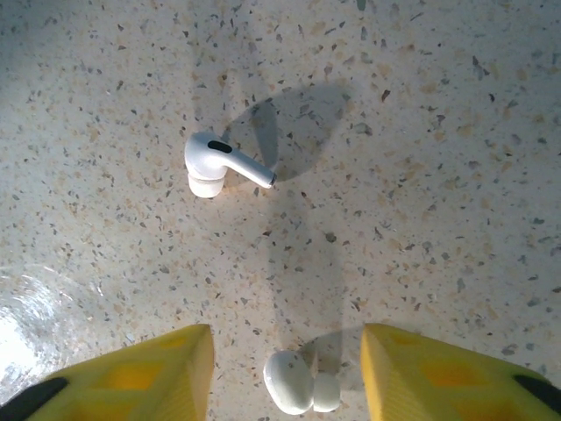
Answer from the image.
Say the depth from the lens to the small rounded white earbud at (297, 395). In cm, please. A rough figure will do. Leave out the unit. 12
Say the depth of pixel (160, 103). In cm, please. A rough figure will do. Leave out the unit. 13
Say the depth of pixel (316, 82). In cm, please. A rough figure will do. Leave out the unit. 11
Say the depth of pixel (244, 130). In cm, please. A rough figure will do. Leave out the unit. 12
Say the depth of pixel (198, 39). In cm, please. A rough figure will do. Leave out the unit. 12
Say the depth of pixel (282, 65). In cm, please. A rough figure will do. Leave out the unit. 12
